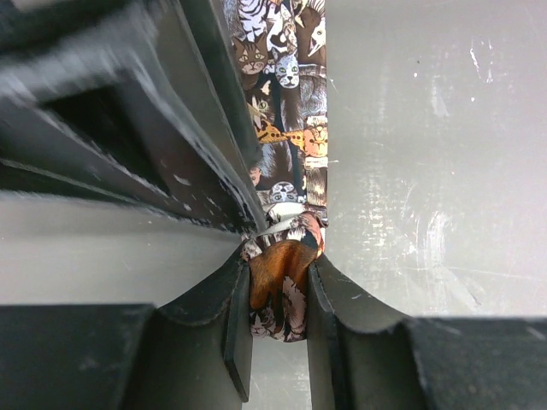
Tell me the gap between the fingertips and the fabric at (x=278, y=34). Give it in centimetres. 8.9
